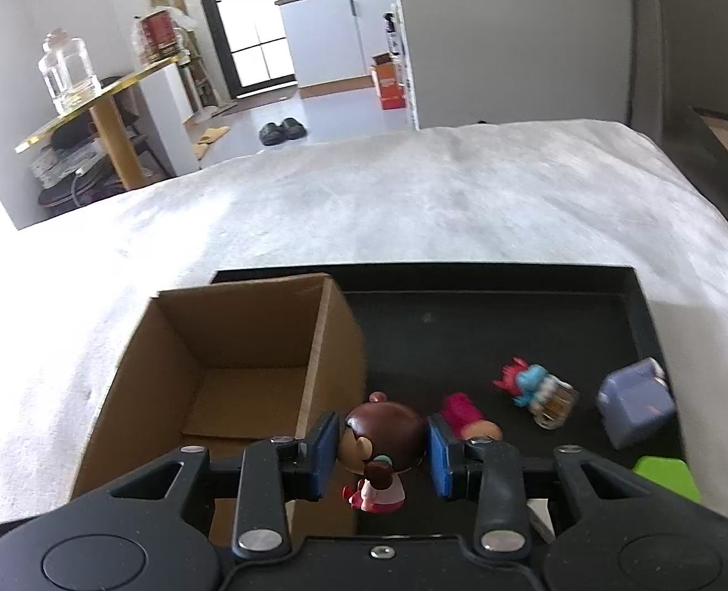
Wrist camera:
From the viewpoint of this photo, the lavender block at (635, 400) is 21.9 centimetres away.
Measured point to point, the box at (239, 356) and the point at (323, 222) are 25.1 centimetres apart.
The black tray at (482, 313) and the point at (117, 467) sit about 31.7 centimetres from each other.
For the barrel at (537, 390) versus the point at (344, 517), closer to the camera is the point at (344, 517).
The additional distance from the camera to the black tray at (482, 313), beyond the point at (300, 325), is 5.7 centimetres.
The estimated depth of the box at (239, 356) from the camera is 33.0 centimetres.
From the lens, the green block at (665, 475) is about 17.4 centimetres away.
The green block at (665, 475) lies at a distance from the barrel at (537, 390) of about 11.3 centimetres.
